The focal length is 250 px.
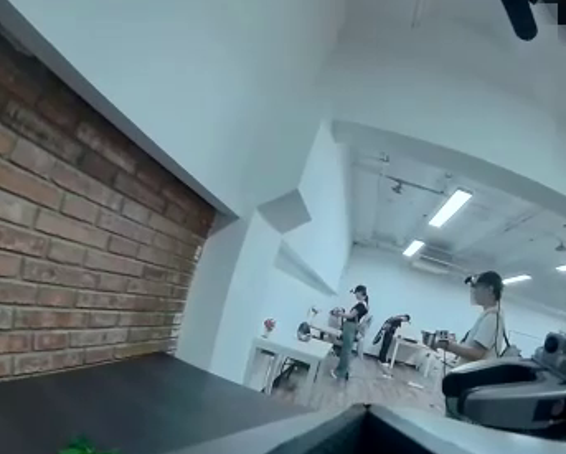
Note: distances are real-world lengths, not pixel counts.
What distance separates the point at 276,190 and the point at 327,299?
359.8 cm

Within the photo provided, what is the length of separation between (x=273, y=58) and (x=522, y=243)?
14.141ft

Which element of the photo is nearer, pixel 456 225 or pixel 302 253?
pixel 302 253

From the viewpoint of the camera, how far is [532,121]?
1.043 meters

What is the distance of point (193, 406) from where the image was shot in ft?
2.063

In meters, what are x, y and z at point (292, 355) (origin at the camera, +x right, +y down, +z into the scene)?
(0.036, 0.952, 1.728)

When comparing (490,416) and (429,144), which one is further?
(429,144)

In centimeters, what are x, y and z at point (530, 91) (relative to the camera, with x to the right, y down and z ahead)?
(152.9, -103.9, 110.0)

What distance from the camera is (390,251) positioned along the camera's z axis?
14.229 feet

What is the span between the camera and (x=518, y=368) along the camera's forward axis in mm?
139

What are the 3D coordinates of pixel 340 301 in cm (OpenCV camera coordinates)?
(101.1, 134.0, 430.8)

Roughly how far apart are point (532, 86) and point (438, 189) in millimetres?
1899

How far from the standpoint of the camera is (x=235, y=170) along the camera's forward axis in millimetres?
1048

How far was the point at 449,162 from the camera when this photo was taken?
1.217 metres

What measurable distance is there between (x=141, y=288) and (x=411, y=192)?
332.0cm

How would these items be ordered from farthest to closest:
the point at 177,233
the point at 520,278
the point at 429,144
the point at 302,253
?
the point at 520,278 > the point at 302,253 > the point at 429,144 > the point at 177,233

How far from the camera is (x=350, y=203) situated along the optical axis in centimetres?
395.7

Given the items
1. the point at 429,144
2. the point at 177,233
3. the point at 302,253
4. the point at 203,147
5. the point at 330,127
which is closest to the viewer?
the point at 203,147

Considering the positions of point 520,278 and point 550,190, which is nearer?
point 550,190

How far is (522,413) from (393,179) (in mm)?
3353

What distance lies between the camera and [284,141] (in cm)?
122.4

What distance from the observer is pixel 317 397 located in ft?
8.697

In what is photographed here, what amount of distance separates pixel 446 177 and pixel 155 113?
9.946 feet
